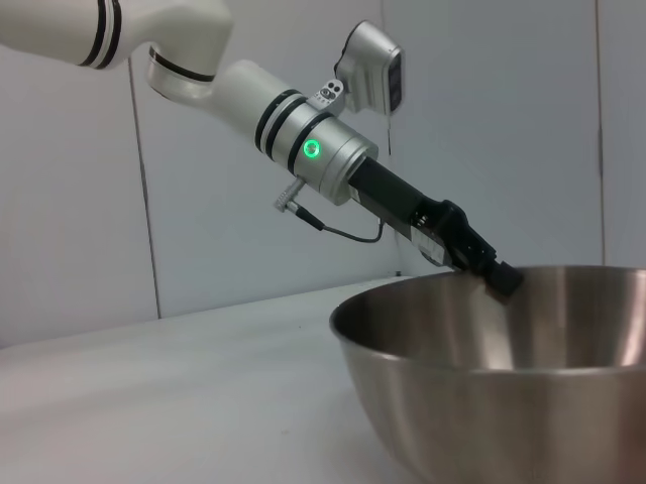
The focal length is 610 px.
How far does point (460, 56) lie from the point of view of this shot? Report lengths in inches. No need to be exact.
29 in.
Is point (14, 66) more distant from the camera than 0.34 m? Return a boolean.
True
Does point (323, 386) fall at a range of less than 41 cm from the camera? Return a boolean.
False
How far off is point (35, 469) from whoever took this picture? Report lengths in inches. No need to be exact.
18 in.
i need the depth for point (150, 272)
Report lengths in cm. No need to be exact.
83 cm.
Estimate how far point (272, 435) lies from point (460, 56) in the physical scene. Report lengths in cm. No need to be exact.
50 cm.
